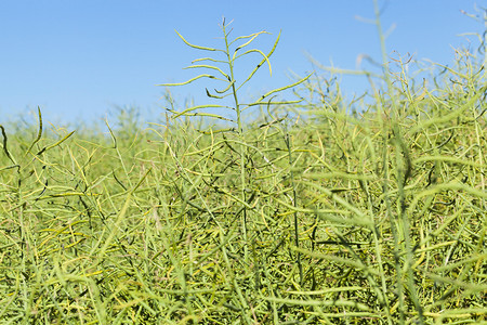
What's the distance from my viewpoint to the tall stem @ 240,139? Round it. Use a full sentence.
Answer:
The photo places the tall stem @ 240,139 at a depth of 38 in.
